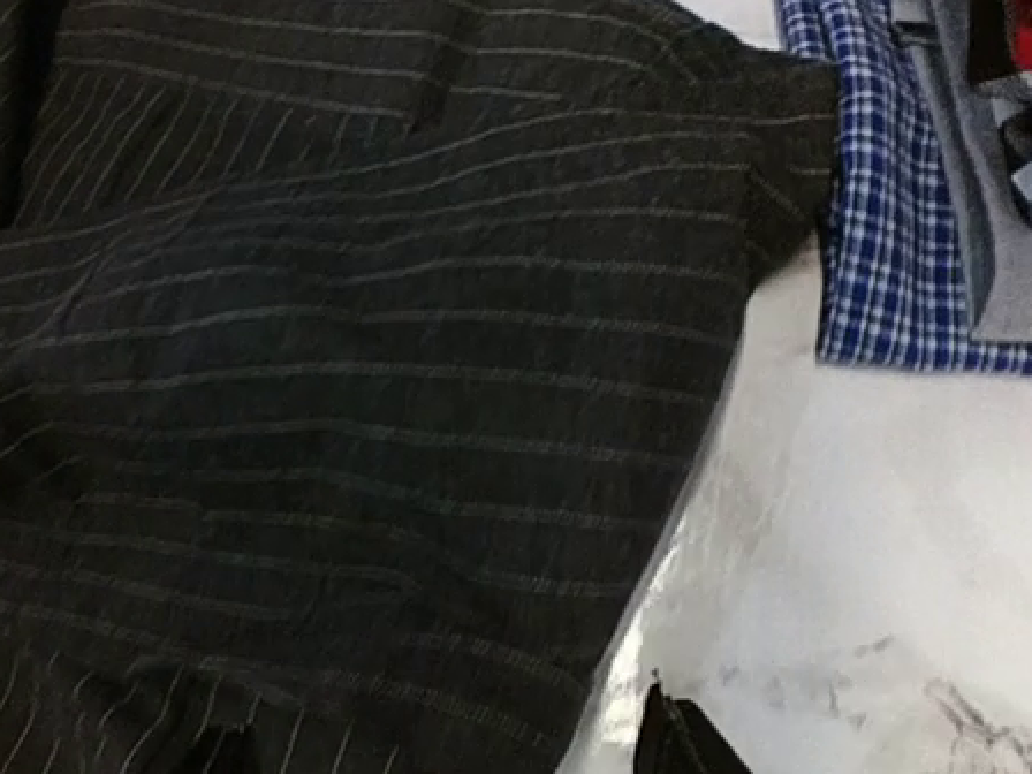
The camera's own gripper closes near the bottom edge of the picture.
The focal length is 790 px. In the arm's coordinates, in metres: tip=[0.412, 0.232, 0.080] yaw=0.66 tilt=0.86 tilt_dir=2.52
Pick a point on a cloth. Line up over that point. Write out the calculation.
Cloth: at (247, 374)
Going straight down, the gripper lands at: (511, 725)
Offset right in the picture ≈ -0.050 m
Offset up in the picture ≈ 0.072 m
Picture right, in the arm's axes = (cos(yaw), sin(yaw)) = (cos(0.66), sin(0.66)) = (0.790, 0.613)
Picture up, in the arm's axes = (-sin(yaw), cos(yaw)) = (-0.613, 0.790)
Move = offset right × picture right + offset up × picture up = -0.050 × (0.790, 0.613) + 0.072 × (-0.613, 0.790) = (-0.084, 0.026) m
New position = tip + move = (0.412, 0.232) + (-0.084, 0.026) = (0.328, 0.258) m
Distance to move = √((-0.084)² + 0.026²) = 0.088 m
Already lined up (within 0.02 m)? 0.088 ≥ 0.02, so no
